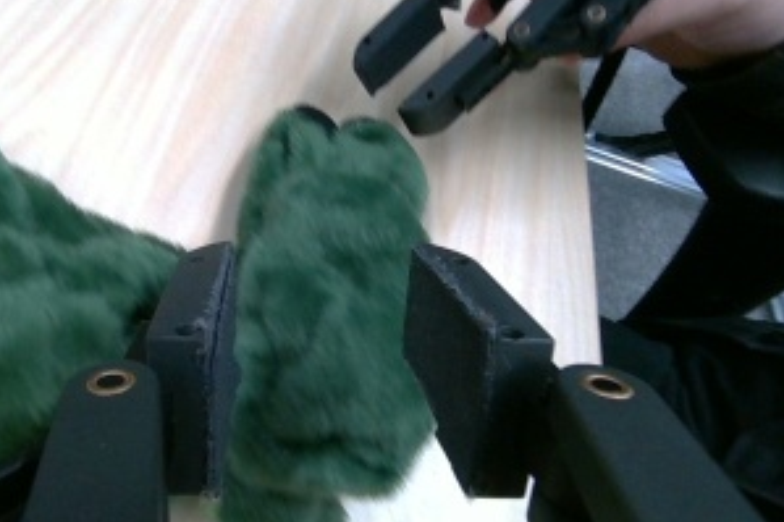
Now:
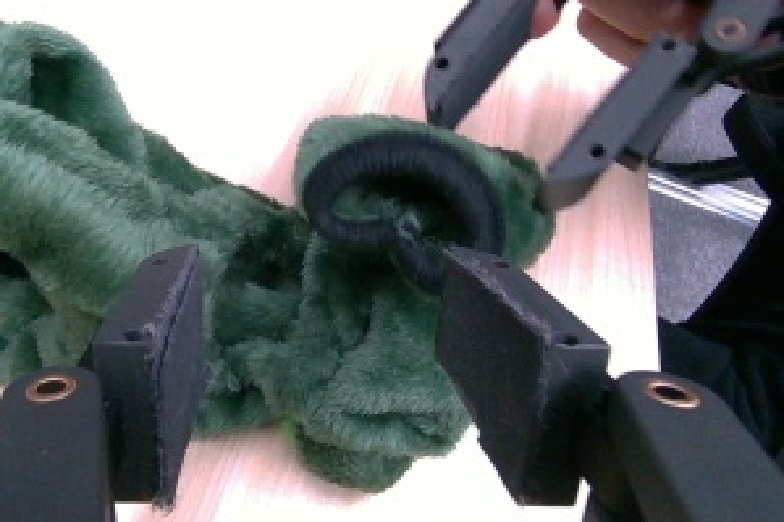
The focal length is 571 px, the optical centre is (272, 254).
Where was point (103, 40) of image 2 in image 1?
out of view
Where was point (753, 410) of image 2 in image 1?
[696, 413]
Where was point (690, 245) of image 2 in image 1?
[636, 217]
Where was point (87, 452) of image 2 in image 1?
on the gripper
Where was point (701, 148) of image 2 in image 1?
[643, 120]
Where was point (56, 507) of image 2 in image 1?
on the gripper
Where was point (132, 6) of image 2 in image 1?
[25, 19]
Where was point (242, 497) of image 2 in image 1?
out of view
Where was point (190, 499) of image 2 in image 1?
out of view
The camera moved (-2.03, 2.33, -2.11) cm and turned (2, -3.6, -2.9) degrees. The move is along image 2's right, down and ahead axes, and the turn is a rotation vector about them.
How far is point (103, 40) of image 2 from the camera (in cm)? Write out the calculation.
In image 1: out of view, so can't triangulate
Depth by eye ≈ 28.0 cm
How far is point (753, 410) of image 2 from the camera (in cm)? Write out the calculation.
In image 1: (696, 413)
Lens distortion: small
Corrected for the turn = (696, 413) rotated by (-2, 3.6, 2.9) degrees = (750, 467)
Shift in y = 467 − 410 = 57 px
Pixels from centre = 467 − 254 = 213 px
Depth = (focal length × move down − pixels from centre × move ahead) / shift = (571 × 2.33 − 213 × (-2.11)) / 57 = (1330.43 − (-449.43)) / 57 = 1779.86 / 57 = 31.2 cm
